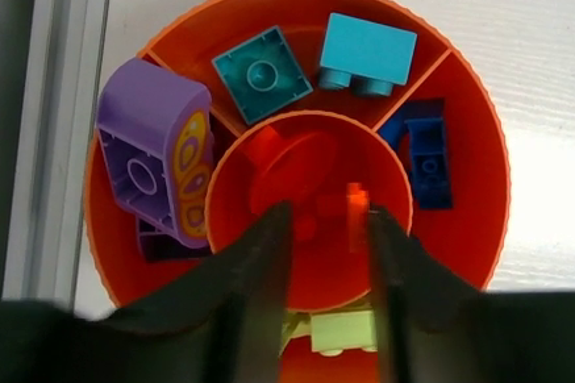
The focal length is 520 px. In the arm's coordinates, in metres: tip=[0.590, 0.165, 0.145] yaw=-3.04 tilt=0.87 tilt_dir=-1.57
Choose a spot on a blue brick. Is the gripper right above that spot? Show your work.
Blue brick: at (262, 76)
Going straight down, the gripper lands at: (313, 191)
Gap right in the image ≈ -0.021 m
Gap up in the image ≈ 0.050 m
Image right, in the arm's axes = (cos(yaw), sin(yaw)) = (cos(-3.04), sin(-3.04)) = (-0.995, -0.101)
Image up, in the arm's axes = (-sin(yaw), cos(yaw)) = (0.101, -0.995)
Move = gap right × image right + gap up × image up = -0.021 × (-0.995, -0.101) + 0.050 × (0.101, -0.995) = (0.026, -0.048) m
Target = tip + move = (0.590, 0.165) + (0.026, -0.048) = (0.616, 0.117) m
Distance to move = √(0.026² + (-0.048)²) = 0.055 m
Lined up (within 0.02 m)? 0.055 ≥ 0.02, so no
